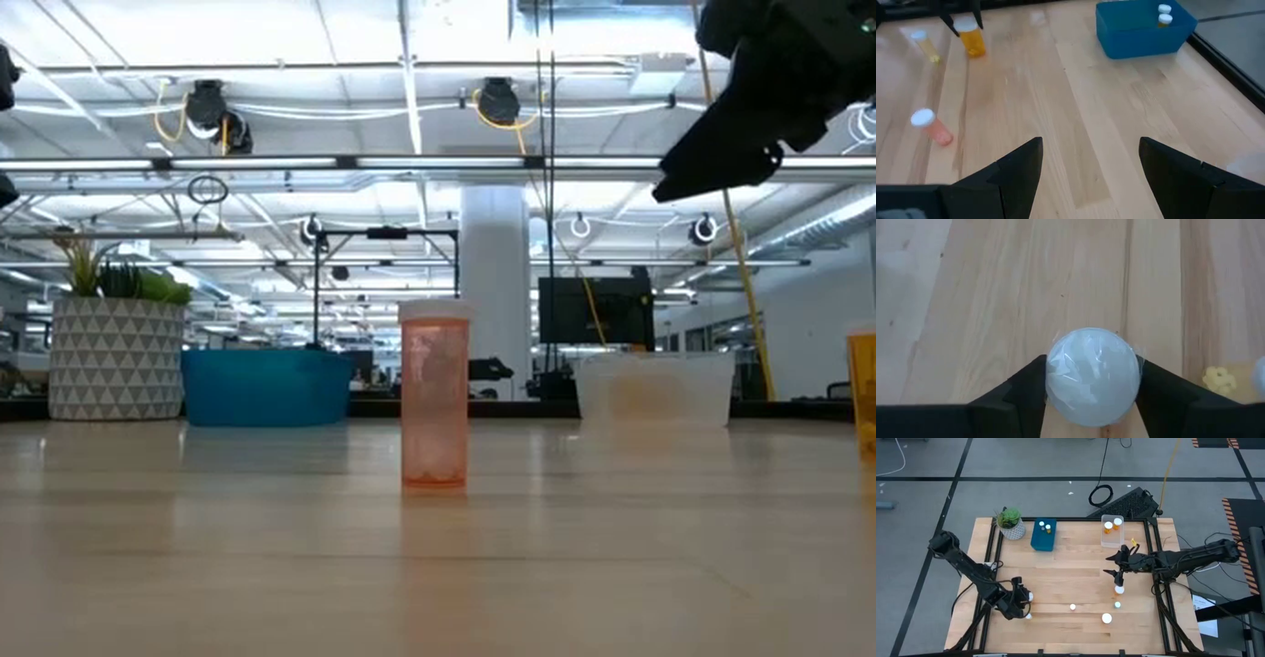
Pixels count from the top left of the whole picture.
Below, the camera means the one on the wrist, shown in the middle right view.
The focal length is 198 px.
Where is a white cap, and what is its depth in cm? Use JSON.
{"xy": [1092, 373], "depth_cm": 8.6}
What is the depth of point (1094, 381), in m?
0.085
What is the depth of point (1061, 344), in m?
0.092
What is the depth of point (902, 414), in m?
0.036
